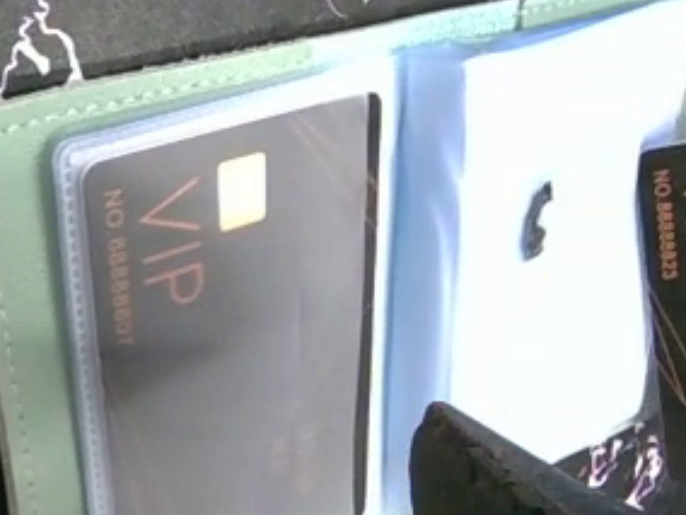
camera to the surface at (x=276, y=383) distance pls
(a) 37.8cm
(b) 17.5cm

b

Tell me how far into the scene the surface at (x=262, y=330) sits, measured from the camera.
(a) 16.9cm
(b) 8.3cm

a

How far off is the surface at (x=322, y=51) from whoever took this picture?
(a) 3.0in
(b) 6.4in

b

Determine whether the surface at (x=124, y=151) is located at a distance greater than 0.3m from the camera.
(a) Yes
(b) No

b

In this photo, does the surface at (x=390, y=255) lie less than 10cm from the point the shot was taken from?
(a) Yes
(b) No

b

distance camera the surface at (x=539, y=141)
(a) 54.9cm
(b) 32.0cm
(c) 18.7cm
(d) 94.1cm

c

